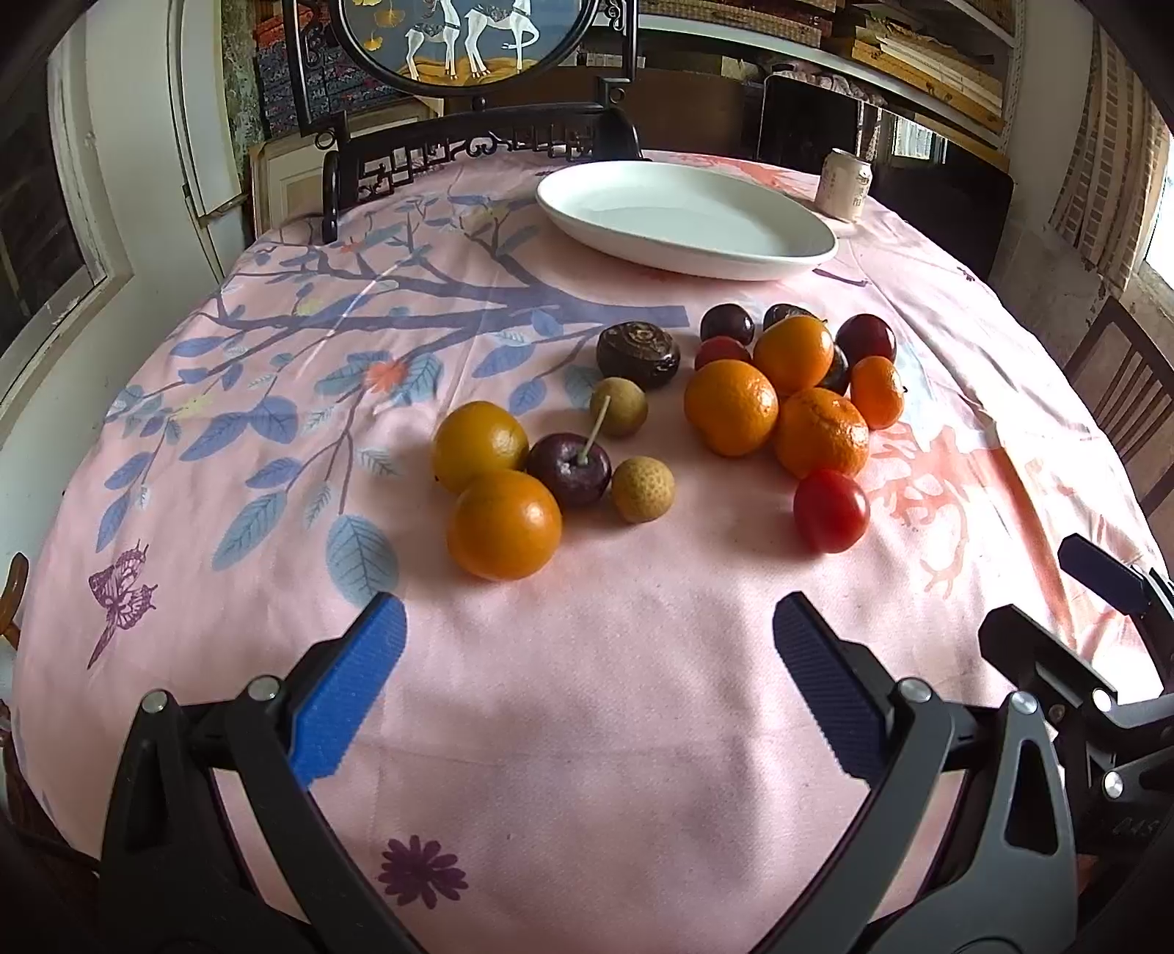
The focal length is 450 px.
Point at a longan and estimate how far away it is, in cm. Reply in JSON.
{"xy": [643, 490], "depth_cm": 15.4}
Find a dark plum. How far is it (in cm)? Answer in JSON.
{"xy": [569, 470], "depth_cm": 15.7}
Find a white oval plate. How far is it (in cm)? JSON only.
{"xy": [687, 221], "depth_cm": 35.6}
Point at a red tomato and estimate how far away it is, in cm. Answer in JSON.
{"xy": [831, 511], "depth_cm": 14.6}
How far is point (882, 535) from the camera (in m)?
0.17
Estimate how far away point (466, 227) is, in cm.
34.7
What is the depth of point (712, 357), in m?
0.20
